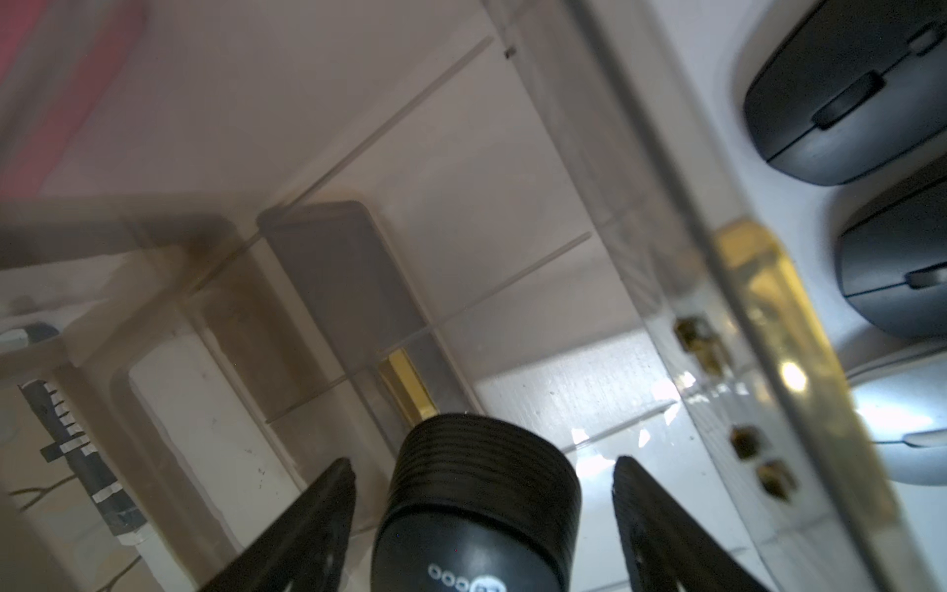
Which way, left or right, should the black mouse at (846, 95) be pushed, as seen from the camera, to bring it to the middle of the picture?

Left.

Imagine arms parked at each side of the frame. Which arm, left or right, would need to stretch less to reach the black mouse at (846, 95)?

Right.

